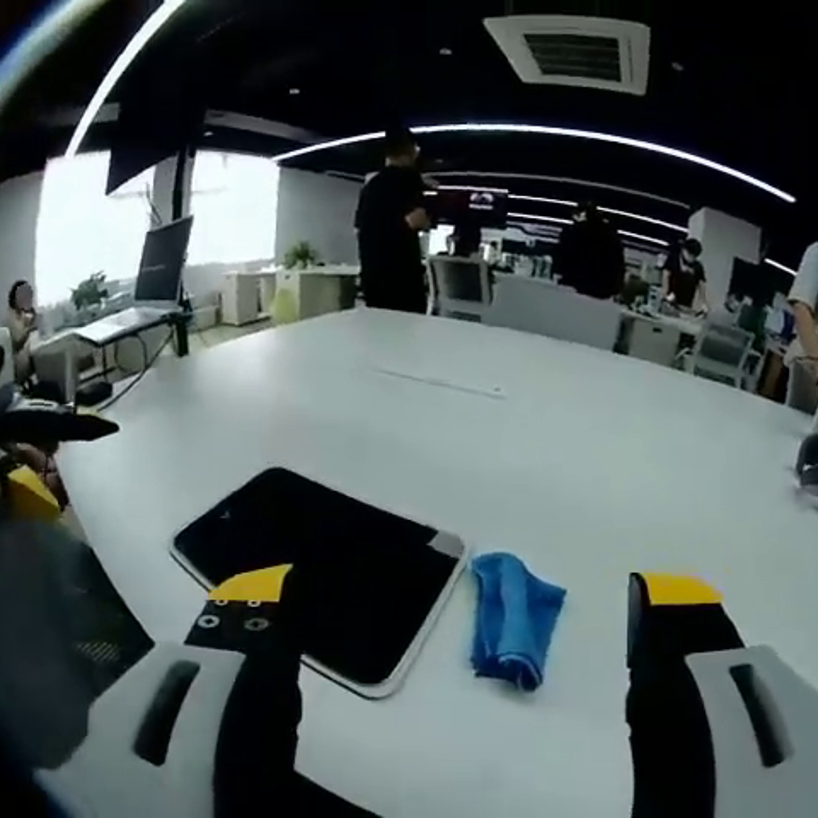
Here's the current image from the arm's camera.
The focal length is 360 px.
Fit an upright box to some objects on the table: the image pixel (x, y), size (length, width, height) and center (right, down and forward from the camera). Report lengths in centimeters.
1. blue cloth: [517, 610]; [9.1, 7.3, 3.6]; [6.1, 14.0, 20.5] cm

